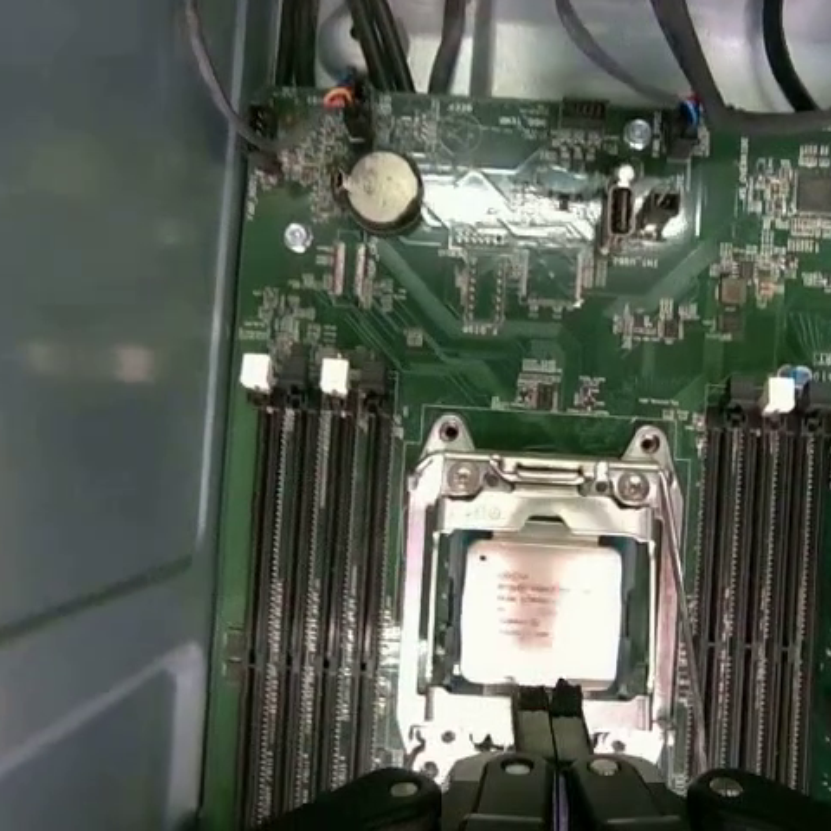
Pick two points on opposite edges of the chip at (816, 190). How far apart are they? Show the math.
Physical size ≈ 1.3 cm
Endpoints: (816, 168), (816, 213)
Apparent size = 213 - 168 = 45 px
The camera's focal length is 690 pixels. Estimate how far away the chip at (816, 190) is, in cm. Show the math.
Distance = focal length × physical size / apparent size = 690 × 1.3 / 45 = 19.9 cm
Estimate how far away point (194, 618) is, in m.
0.182
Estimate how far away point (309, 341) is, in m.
0.193
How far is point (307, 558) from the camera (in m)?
0.188
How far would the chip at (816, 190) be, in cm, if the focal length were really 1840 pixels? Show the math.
Distance = focal length × physical size / apparent size = 1840 × 1.3 / 45 = 53.2 cm
